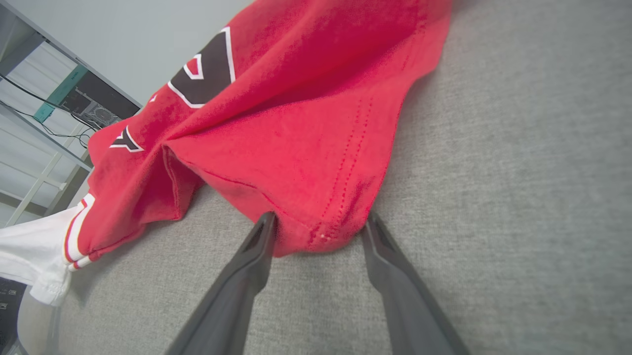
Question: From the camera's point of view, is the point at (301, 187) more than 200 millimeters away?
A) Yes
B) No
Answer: B)

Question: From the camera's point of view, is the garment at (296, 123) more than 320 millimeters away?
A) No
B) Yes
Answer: A)

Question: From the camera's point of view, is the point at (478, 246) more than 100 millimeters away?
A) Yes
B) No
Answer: B)

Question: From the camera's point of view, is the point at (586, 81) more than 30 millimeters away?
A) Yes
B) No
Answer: A)

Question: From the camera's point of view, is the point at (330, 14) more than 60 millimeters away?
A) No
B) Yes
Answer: B)

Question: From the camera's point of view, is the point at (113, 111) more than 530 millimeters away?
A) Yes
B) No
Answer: A)

